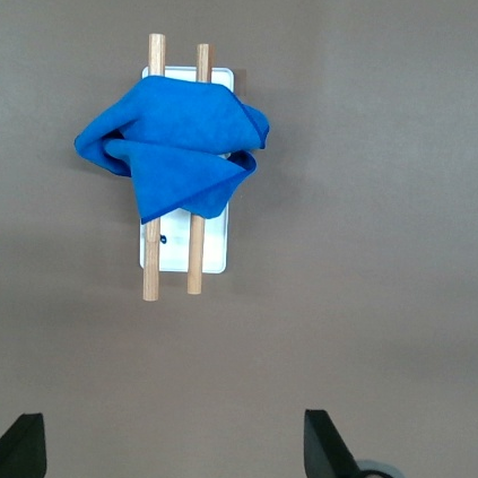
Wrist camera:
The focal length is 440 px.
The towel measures 0.13 m across.
